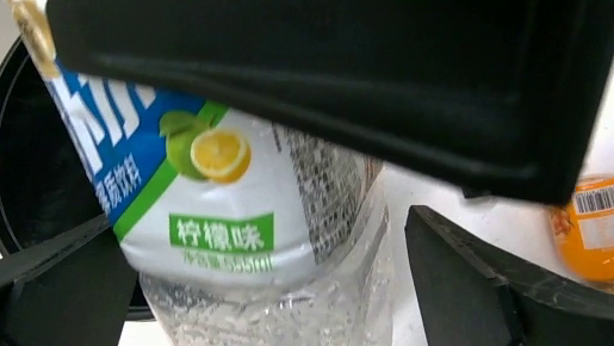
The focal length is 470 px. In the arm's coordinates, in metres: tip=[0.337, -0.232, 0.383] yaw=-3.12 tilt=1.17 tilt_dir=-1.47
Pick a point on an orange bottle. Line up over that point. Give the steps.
Orange bottle: pixel (594, 229)
Where the gripper would land: (273, 214)
Error right in the image ≈ 0.212 m
Error up in the image ≈ 0.028 m, after correcting for the viewing angle (in raw pixels, the point is below the landing spot)
Image right, in the arm's axes = (cos(yaw), sin(yaw)) = (cos(-3.12), sin(-3.12)) = (-1.000, -0.022)
Image up, in the arm's axes = (-sin(yaw), cos(yaw)) = (0.022, -1.000)
Move = error right × image right + error up × image up = 0.212 × (-1.000, -0.022) + 0.028 × (0.022, -1.000) = (-0.211, -0.033) m
Goal = tip + move = (0.337, -0.232) + (-0.211, -0.033) = (0.126, -0.265) m
Distance to move = √((-0.211)² + (-0.033)²) = 0.214 m
Lined up before the move (within 0.02 m)? 0.214 ≥ 0.02, so no
